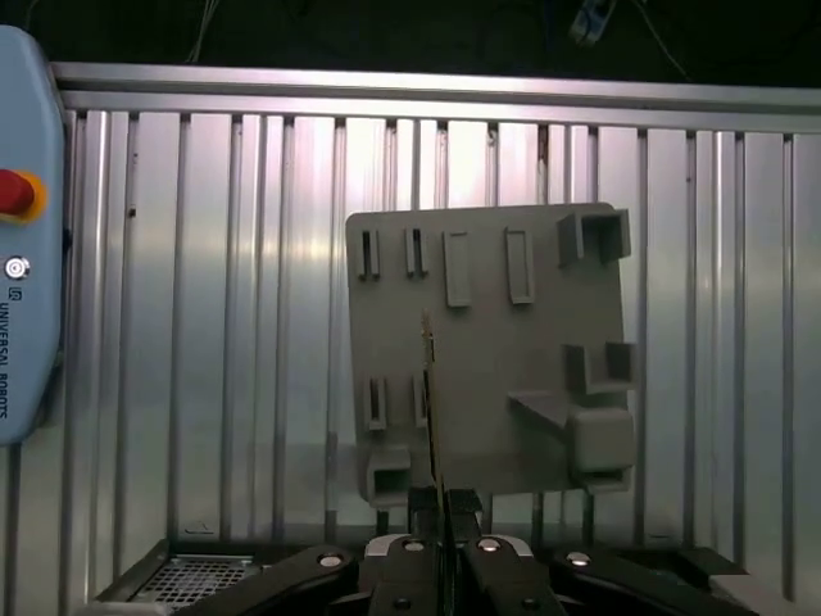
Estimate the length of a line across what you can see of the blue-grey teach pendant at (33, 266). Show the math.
Physical size ≈ 27.7 cm
Opposite edges: (33, 39), (33, 429)
Size in pixels = 429 - 39 = 390 px
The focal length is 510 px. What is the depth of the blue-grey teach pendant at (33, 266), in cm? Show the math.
Distance = focal length · physical size / size in pixels = 510 · 27.7 / 390 = 36.2 cm
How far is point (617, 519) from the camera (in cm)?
38.9
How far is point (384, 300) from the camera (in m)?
0.38
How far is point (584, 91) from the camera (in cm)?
39.7
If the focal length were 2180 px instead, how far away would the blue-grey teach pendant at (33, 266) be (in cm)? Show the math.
Distance = focal length · physical size / size in pixels = 2180 · 27.7 / 390 = 154.8 cm
